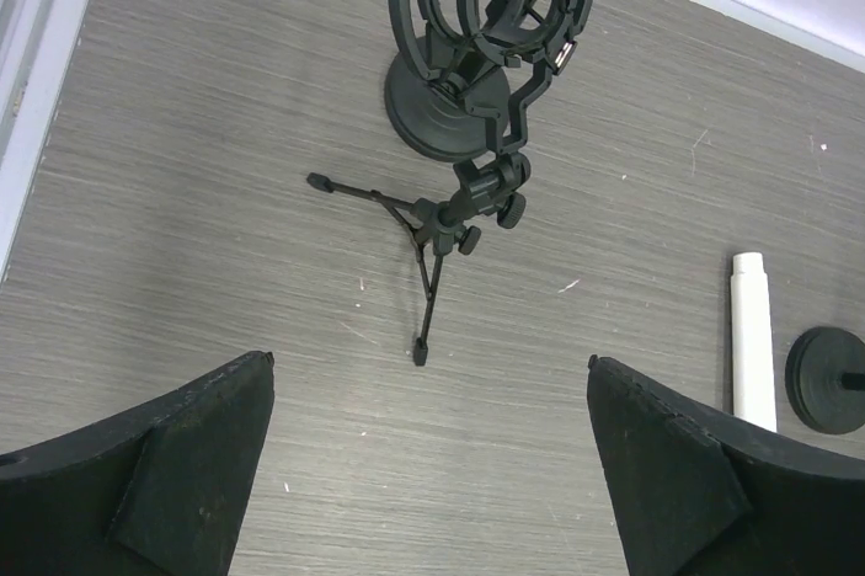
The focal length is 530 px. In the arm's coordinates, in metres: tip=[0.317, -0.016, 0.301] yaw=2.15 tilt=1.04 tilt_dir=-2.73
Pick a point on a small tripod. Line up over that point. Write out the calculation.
Small tripod: at (486, 196)
Where the gripper would land: (334, 371)
Offset right in the image: about 0.053 m
Offset up in the image: about 0.083 m
Image right, in the arm's axes = (cos(yaw), sin(yaw)) = (cos(2.15), sin(2.15)) = (-0.547, 0.837)
Image up, in the arm's axes = (-sin(yaw), cos(yaw)) = (-0.837, -0.547)
Move = offset right * image right + offset up * image up = 0.053 * (-0.547, 0.837) + 0.083 * (-0.837, -0.547) = (-0.098, -0.001) m
Target = tip + move = (0.317, -0.016) + (-0.098, -0.001) = (0.219, -0.017) m
Distance to move = sqrt((-0.098)^2 + (-0.001)^2) = 0.098 m
Already lined up (within 0.02 m)? 0.098 >= 0.02, so no
